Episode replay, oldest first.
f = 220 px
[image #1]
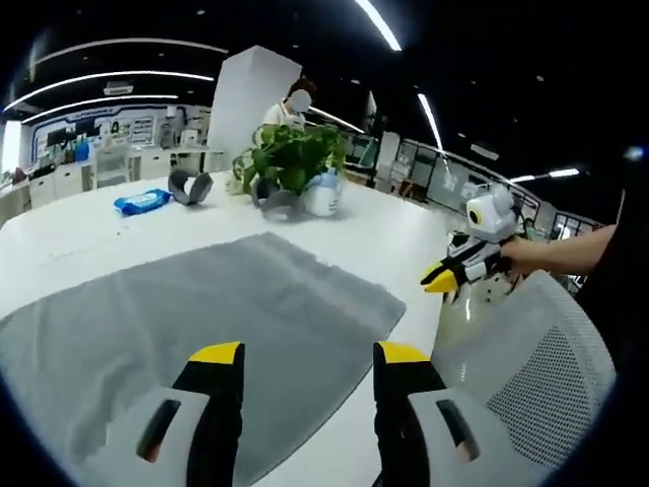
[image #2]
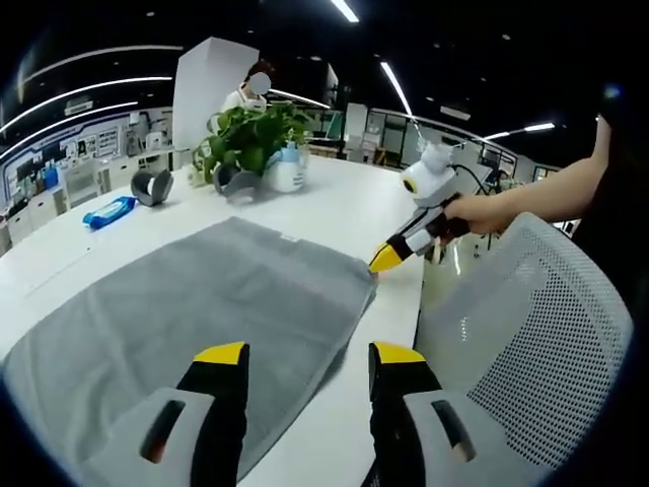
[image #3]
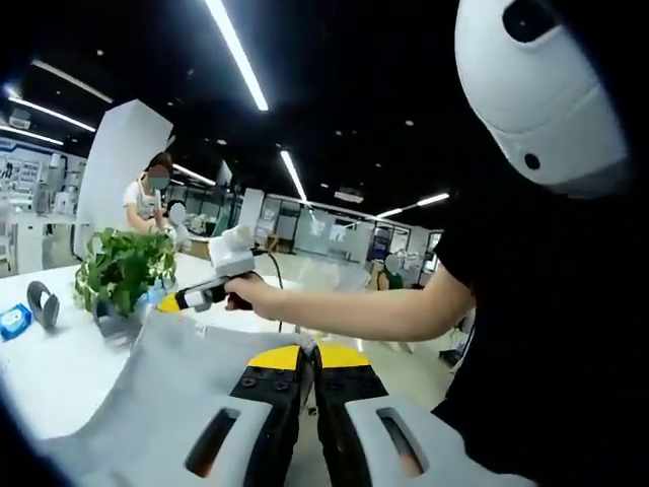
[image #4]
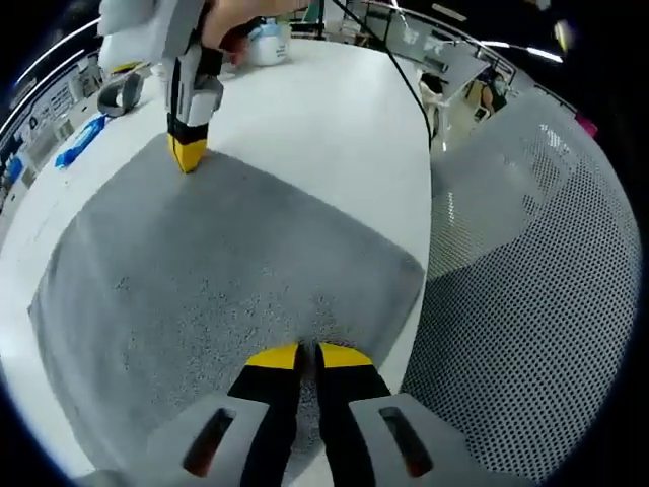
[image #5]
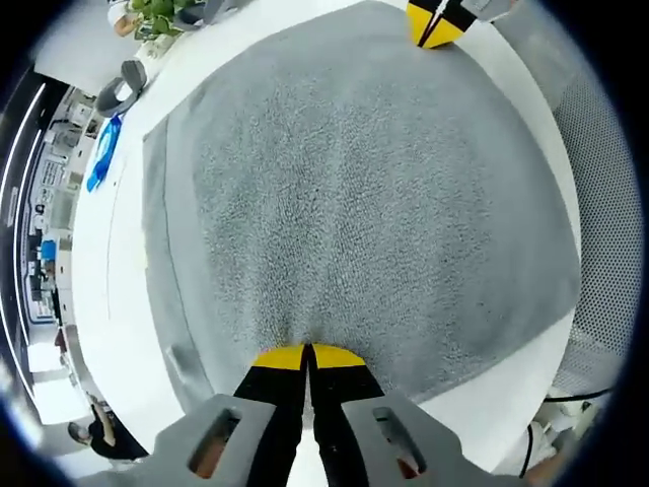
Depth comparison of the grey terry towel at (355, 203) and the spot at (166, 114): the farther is the spot at (166, 114).
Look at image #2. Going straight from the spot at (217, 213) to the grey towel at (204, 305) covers 29.9 centimeters.
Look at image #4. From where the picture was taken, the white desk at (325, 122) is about 25.1 centimeters away.
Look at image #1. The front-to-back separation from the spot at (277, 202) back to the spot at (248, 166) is 8.6 centimeters.
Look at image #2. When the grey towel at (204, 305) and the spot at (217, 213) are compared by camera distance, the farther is the spot at (217, 213).
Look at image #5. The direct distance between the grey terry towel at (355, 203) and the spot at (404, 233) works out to 3.1 centimeters.
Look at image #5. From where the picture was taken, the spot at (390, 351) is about 10.3 centimeters away.
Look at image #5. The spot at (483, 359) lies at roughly 8.6 centimeters from the camera.
